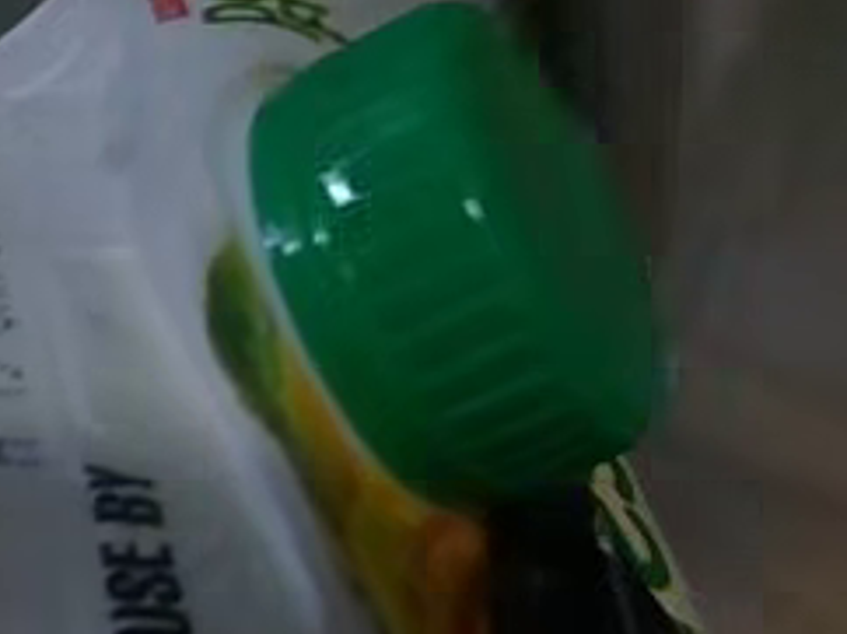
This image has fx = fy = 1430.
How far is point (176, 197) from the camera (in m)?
0.07
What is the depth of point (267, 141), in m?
0.07
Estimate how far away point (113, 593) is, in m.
0.06
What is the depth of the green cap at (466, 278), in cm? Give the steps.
Physical size: about 2.4 cm
Opposite edges: (360, 41), (559, 485)
Apparent size = sqrt((559 - 360)^2 + (485 - 41)^2) = 487 px
Distance from the camera = focal length * physical size / apparent size = 1430 * 2.4 / 487 = 7.0 cm
